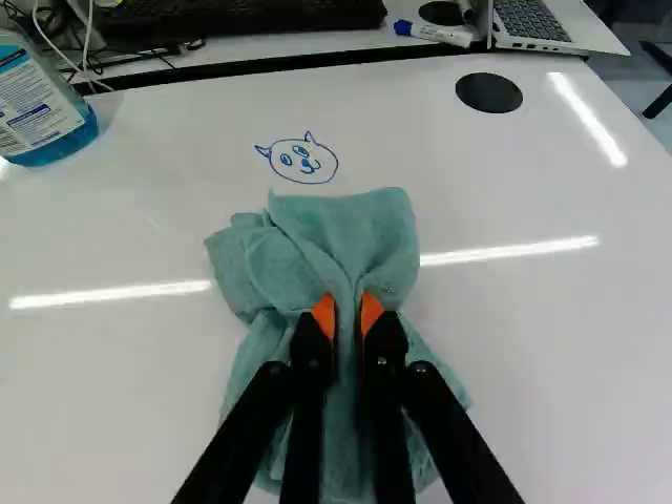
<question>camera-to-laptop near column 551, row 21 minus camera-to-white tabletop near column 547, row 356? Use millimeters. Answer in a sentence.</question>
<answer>The extra depth of the laptop near column 551, row 21 over the white tabletop near column 547, row 356 is 189 millimetres.</answer>
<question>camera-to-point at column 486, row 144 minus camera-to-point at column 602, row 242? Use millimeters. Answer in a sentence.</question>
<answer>The extra depth of the point at column 486, row 144 over the point at column 602, row 242 is 57 millimetres.</answer>
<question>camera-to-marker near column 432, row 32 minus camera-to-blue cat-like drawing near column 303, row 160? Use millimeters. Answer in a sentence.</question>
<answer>The extra depth of the marker near column 432, row 32 over the blue cat-like drawing near column 303, row 160 is 87 millimetres.</answer>
